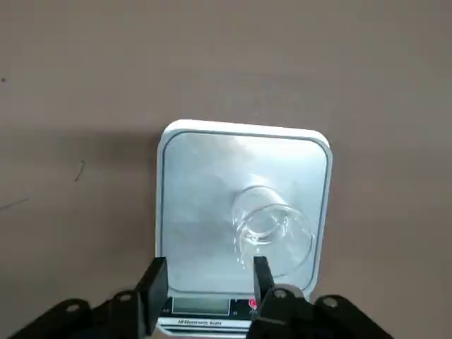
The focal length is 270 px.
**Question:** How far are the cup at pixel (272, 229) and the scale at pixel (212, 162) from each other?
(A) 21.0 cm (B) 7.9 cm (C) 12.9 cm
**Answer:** (B)

